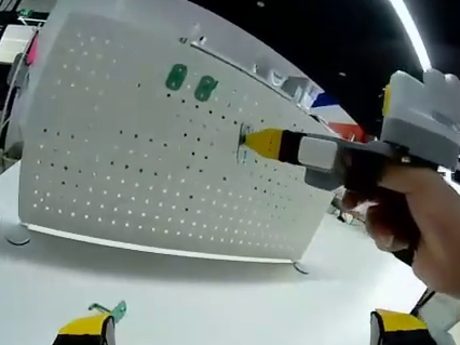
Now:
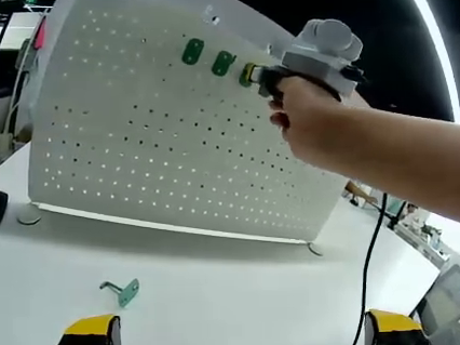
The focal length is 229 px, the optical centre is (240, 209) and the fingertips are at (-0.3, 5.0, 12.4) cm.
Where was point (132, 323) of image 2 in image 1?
[122, 343]
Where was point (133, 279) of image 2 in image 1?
[121, 301]
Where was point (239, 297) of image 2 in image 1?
[226, 317]
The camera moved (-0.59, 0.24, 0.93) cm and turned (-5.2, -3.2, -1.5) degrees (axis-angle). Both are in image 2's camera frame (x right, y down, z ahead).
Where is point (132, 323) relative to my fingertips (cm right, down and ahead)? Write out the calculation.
In image 1: (122, 343)
Lens distortion: too large to triangulate
Estimated depth: about 22.0 cm
Right of the camera: about -12.6 cm
Down from the camera: about 13.3 cm
From the fingertips = (right, down, depth) - fingertips = (-12.6, 13.3, 22.0) - (-0.3, 5.0, 12.4) = (-12.3, 8.3, 9.6) cm
Between the fingers? no
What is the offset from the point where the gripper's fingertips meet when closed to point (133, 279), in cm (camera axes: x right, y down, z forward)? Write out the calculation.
In image 1: (121, 301)
Lens distortion: too large to triangulate
Estimated depth: about 25.3 cm
Right of the camera: about -13.3 cm
Down from the camera: about 8.7 cm
From the fingertips = (right, down, depth) - fingertips = (-13.3, 8.7, 25.3) - (-0.3, 5.0, 12.4) = (-13.0, 3.7, 12.9) cm
Between the fingers? no
